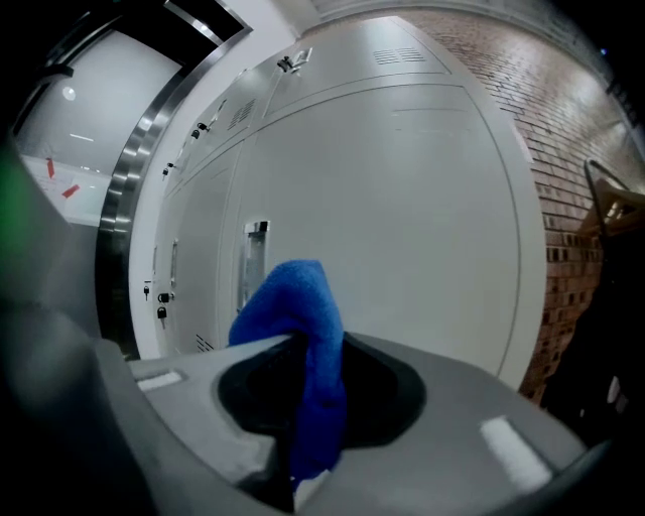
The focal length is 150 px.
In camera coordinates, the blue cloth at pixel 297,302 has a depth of 9.5 centimetres.
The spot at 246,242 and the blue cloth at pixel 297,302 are 10.4 centimetres apart.
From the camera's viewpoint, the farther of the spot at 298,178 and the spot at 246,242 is the spot at 246,242.
